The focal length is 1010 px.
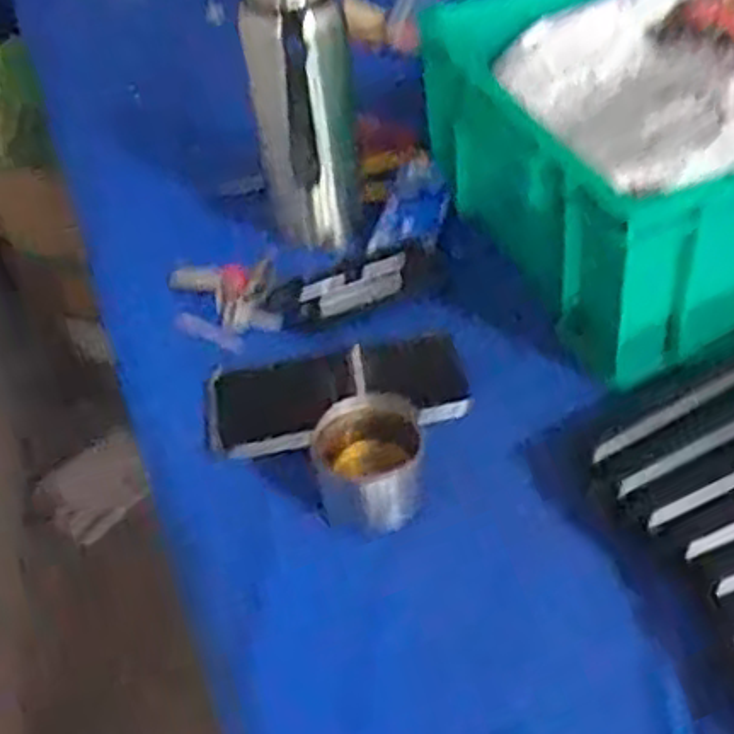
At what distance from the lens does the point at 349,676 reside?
0.527 meters

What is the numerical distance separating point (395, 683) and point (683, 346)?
283 millimetres

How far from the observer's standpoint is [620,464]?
0.546m

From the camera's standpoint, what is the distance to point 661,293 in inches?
23.58

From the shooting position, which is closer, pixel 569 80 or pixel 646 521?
pixel 646 521

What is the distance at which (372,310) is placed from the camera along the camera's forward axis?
0.702 meters

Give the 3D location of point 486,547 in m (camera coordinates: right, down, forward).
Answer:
(0.066, 0.098, 0.550)

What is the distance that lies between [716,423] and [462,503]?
150mm

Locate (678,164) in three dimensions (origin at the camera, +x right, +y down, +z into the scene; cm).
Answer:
(18.6, -12.1, 58.2)

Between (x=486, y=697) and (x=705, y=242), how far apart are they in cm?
28.5

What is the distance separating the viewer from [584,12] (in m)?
0.730

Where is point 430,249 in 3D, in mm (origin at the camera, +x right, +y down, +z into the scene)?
(46, -84, 713)

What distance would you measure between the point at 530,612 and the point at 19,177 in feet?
3.281

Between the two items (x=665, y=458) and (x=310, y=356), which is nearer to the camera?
(x=665, y=458)

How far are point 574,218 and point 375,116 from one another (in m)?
0.465

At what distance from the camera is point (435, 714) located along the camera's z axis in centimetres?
50.0

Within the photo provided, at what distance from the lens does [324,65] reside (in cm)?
67.1

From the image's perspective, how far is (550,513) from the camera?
21.64 inches

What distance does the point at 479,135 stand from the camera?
0.729 metres

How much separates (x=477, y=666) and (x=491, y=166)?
1.249ft
